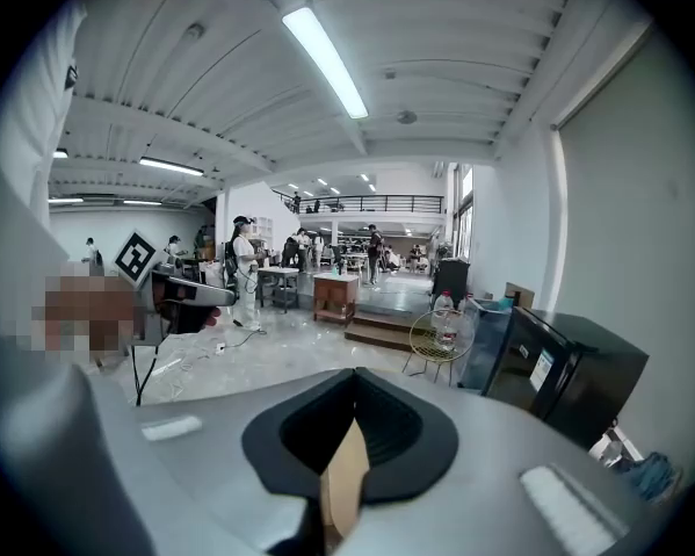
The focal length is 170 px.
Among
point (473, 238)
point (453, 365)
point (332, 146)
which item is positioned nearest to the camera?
point (453, 365)

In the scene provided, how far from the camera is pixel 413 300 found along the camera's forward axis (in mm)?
3428

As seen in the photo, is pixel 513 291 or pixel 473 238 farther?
pixel 473 238

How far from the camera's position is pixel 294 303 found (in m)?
3.413

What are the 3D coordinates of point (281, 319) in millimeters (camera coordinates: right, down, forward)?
(-1127, 707, 2839)

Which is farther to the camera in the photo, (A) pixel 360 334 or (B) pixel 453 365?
(A) pixel 360 334

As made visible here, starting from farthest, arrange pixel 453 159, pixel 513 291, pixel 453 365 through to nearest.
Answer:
pixel 453 159, pixel 453 365, pixel 513 291

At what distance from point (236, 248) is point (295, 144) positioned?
6.400ft

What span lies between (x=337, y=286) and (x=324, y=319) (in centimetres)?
72.2

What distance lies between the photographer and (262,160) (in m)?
2.831

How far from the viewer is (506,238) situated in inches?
67.01

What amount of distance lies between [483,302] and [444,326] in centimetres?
52.9

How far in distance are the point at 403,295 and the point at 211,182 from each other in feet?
17.949

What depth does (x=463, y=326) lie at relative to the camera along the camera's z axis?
5.356 feet

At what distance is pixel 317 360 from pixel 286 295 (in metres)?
1.660

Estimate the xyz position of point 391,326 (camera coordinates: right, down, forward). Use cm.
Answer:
(63.9, 70.9, 244.1)

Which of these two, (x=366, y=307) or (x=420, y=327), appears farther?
(x=366, y=307)

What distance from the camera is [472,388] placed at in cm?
129.4

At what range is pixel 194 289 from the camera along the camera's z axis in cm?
20.5

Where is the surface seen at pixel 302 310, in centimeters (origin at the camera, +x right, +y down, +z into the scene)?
(-87.9, 62.9, 331.2)

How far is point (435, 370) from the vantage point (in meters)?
1.663

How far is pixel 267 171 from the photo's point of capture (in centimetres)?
304.4

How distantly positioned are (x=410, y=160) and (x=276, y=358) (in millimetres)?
3274
